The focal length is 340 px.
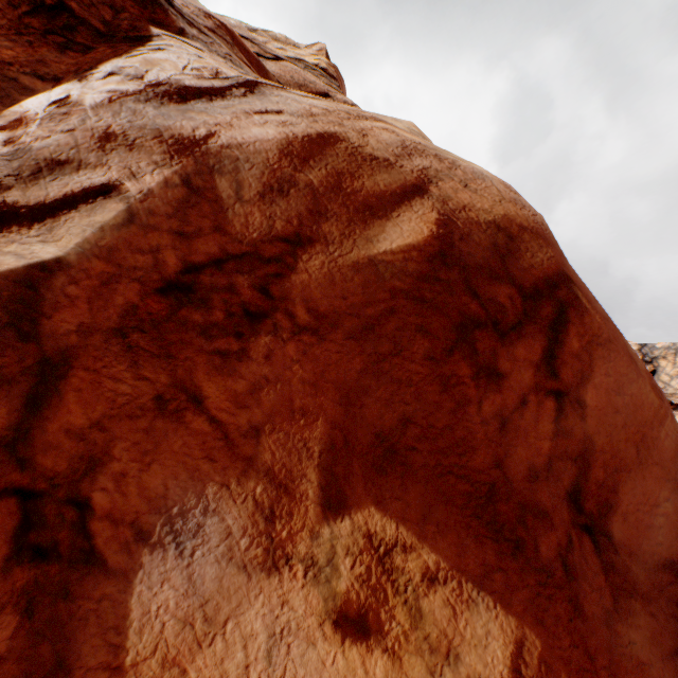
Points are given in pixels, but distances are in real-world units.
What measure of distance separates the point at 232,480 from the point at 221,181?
3.17m

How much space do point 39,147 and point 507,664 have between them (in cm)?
684

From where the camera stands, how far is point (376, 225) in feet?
12.9

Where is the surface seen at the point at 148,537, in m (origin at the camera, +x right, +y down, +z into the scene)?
(-1.43, 1.49, 2.55)

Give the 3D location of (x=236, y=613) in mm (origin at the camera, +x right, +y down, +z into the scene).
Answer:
(-749, 2013, 2482)

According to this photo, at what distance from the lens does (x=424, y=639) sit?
2703 millimetres

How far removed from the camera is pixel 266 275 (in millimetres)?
3592

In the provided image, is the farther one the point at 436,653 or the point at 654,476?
the point at 654,476

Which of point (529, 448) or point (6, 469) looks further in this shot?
point (529, 448)

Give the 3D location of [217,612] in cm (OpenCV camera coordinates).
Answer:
(-88, 198, 245)

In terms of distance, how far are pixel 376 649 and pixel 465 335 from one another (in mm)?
2888

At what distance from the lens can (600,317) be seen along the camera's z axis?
4434mm

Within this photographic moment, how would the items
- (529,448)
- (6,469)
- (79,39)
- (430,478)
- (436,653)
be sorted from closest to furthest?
(6,469), (436,653), (430,478), (529,448), (79,39)

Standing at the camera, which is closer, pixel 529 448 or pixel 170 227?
pixel 170 227

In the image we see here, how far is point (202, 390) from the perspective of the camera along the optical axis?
10.1ft

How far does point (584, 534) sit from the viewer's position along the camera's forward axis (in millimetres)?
3748

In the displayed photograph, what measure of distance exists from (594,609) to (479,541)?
138cm

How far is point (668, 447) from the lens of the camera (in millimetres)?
4426

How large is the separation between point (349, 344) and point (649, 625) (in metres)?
4.35

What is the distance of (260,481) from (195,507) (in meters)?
0.53

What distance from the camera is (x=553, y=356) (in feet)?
13.1

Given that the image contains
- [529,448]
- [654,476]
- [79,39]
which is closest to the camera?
[529,448]

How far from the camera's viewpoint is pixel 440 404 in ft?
11.7
